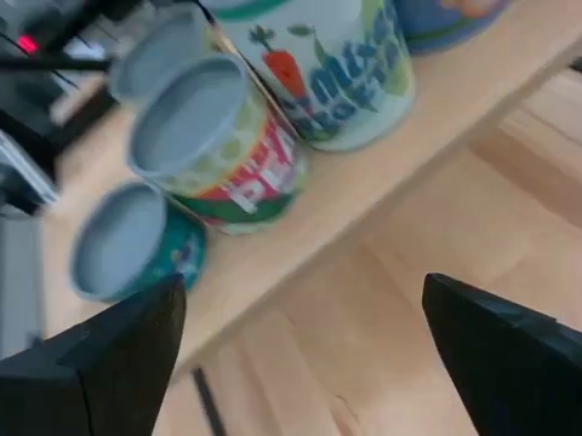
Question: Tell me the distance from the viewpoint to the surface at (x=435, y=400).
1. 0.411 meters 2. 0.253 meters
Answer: 2. 0.253 meters

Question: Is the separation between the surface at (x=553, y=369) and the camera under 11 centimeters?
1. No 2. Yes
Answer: 2. Yes

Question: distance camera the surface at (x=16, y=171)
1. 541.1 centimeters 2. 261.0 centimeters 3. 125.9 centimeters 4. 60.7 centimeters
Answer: 4. 60.7 centimeters

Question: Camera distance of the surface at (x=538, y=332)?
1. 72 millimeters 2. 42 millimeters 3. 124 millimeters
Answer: 1. 72 millimeters

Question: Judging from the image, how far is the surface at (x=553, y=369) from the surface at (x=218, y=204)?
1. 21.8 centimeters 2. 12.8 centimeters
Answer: 2. 12.8 centimeters

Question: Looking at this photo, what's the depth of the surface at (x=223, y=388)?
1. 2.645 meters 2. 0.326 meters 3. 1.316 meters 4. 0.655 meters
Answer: 2. 0.326 meters

